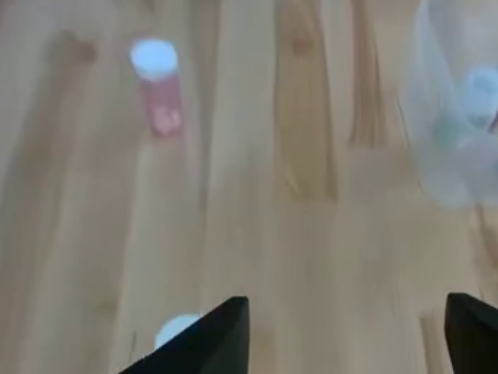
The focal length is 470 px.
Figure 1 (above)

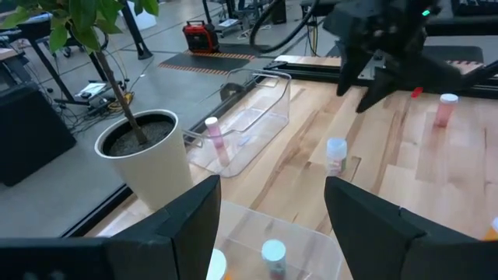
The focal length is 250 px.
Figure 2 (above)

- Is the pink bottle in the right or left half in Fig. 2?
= right
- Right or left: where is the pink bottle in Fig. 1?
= left
